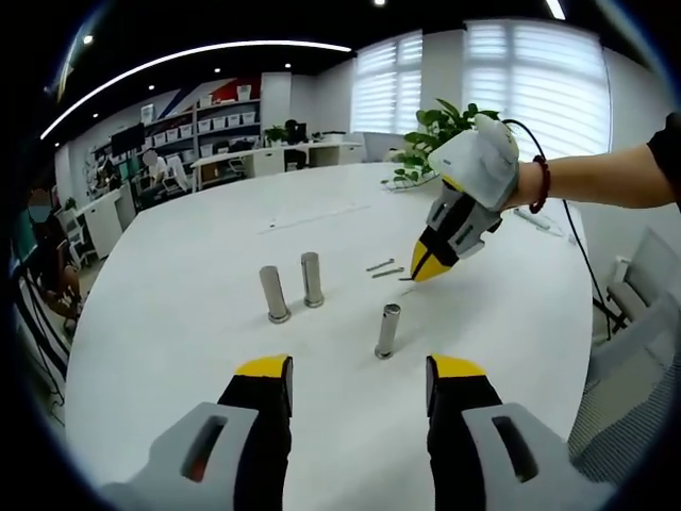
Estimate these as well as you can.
Input: Quick one: how much further out is pixel 352,91 than pixel 231,322 in centimeters? Tell me briefly.
Output: Depth difference is 337.6 centimetres.
Input: How much more distant than pixel 185,335 is pixel 364,73 in centimeters? Tell me briefly.
Output: I'd say 299.0 centimetres.
Input: Now find how far pixel 231,322 is from pixel 280,89. Report lengths in centimeters. Tell me briefly.
Output: Best guess: 583.2 centimetres.
Input: Could you work out the distance between pixel 352,91 and pixel 364,73 in centimeters? Tell me briefly.
Output: That's roughly 48.8 centimetres.
Input: Okay, how far behind pixel 482,425 does pixel 280,89 sit in centimeters? Tell me briefly.
Output: Something like 400.2 centimetres.
